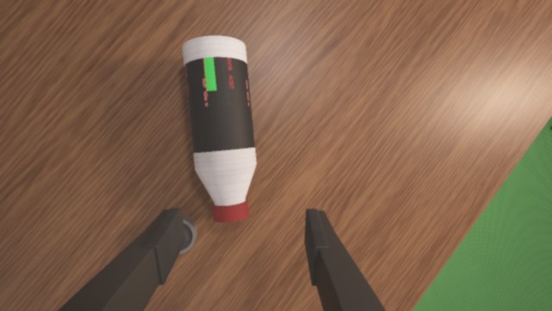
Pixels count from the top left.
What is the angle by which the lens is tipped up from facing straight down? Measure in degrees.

10

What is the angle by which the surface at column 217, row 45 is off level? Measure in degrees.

7

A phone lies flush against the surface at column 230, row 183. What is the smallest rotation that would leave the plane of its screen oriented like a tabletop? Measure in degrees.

25

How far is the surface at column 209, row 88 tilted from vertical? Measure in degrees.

76

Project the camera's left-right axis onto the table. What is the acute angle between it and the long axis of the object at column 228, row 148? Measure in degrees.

85

